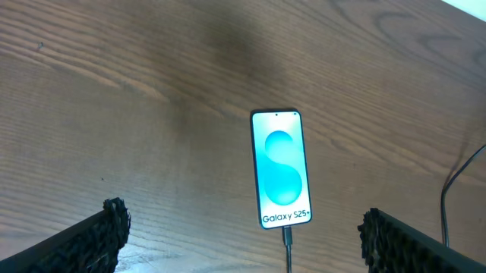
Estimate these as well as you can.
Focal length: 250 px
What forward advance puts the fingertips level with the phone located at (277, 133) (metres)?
Approximately 0.240m.
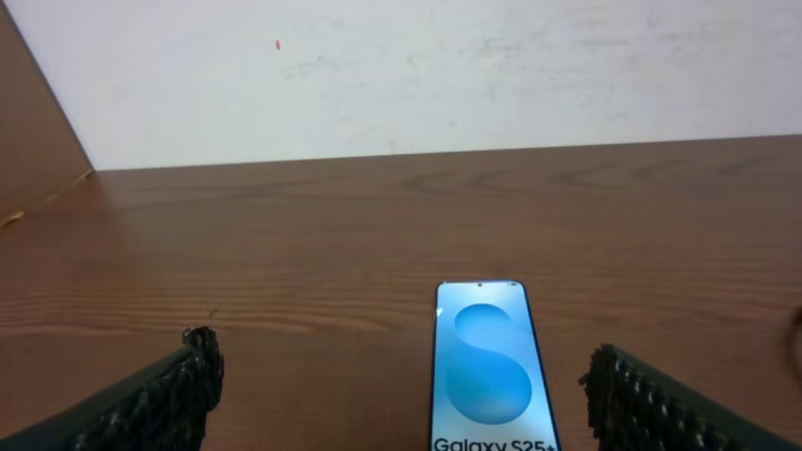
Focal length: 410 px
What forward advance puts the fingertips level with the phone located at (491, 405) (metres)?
Approximately 0.107m.
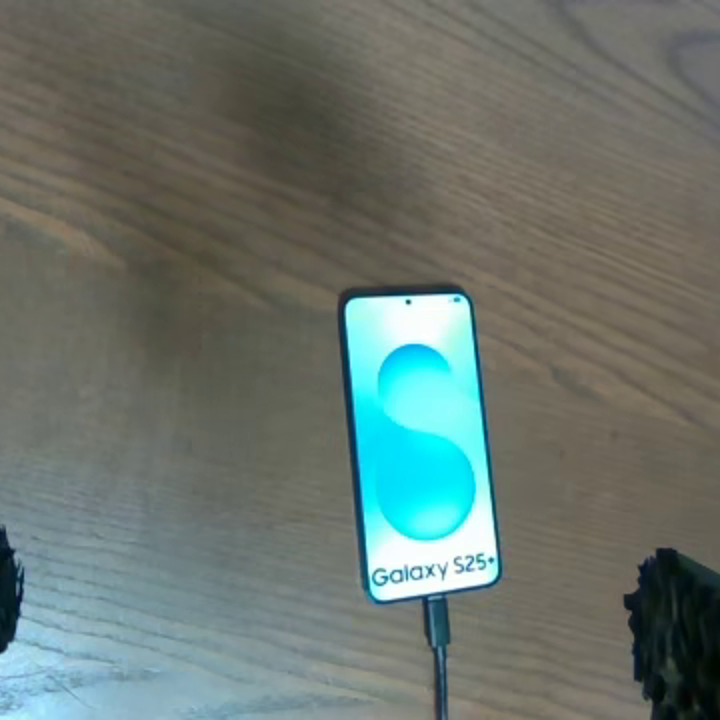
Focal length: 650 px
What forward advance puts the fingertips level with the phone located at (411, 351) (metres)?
Approximately 0.240m.
